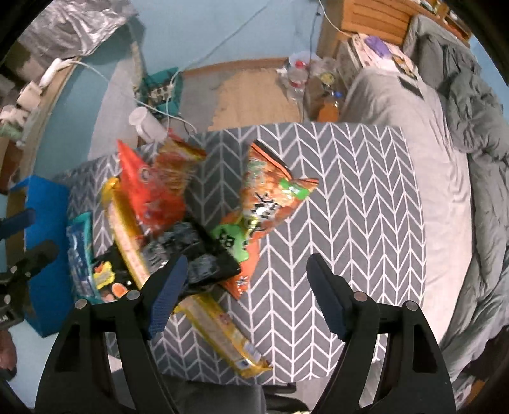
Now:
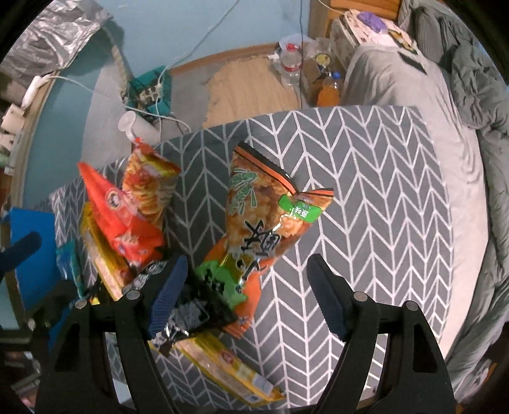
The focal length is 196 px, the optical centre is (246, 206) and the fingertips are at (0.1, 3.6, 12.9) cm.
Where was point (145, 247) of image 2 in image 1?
[170, 213]
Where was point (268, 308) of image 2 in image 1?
[262, 276]
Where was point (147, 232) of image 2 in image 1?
[173, 201]
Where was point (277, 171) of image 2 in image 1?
[279, 163]
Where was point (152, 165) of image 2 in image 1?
[183, 150]
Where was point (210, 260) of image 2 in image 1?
[224, 223]
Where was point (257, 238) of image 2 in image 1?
[263, 205]
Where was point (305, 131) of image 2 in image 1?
[302, 139]
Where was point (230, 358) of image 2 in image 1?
[227, 321]
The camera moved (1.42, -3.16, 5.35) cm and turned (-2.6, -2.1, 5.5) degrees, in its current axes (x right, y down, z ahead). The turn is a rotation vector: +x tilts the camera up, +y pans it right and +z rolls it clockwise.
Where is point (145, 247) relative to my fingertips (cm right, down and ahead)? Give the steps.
Match in image 1: (170, 213)
Lens distortion: too large to triangulate
Depth by eye ≈ 15.7 cm
Right of the camera ≈ -9.0 cm
Down from the camera ≈ 3.7 cm
Offset = (right, down, depth) − fingertips = (-9.0, 3.7, 15.7) − (0.1, 3.6, 12.9) = (-9.1, 0.1, 2.8) cm
Between the fingers? no
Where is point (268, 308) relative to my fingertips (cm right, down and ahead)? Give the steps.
Match in image 1: (262, 276)
Lens distortion: too large to triangulate
Depth by eye ≈ 18.2 cm
Right of the camera ≈ 2.2 cm
Down from the camera ≈ 10.5 cm
Offset = (right, down, depth) − fingertips = (2.2, 10.5, 18.2) − (0.1, 3.6, 12.9) = (2.1, 6.9, 5.3) cm
Between the fingers? no
